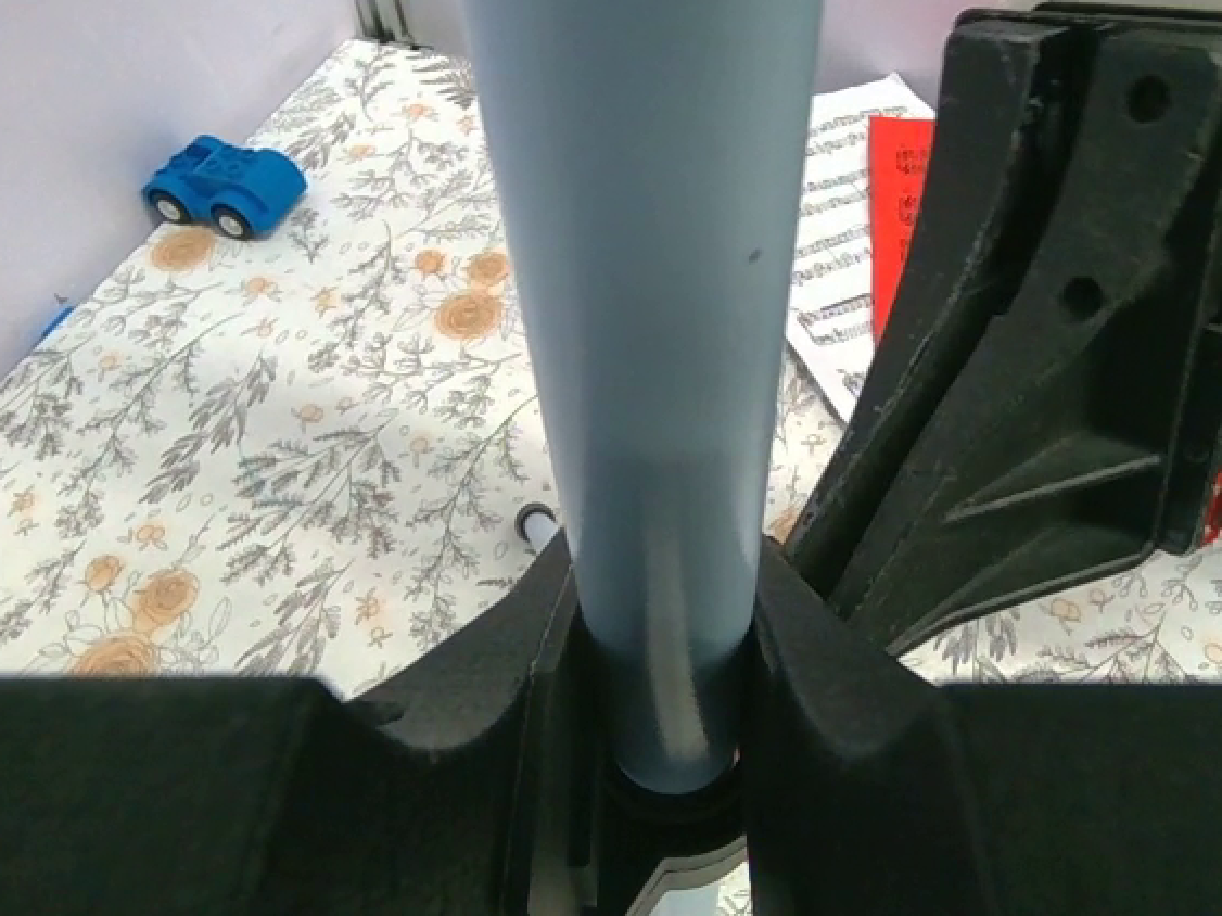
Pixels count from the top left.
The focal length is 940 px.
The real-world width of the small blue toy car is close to 53 mm.
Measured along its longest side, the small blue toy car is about 90 mm.
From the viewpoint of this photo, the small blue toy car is 589 mm away.
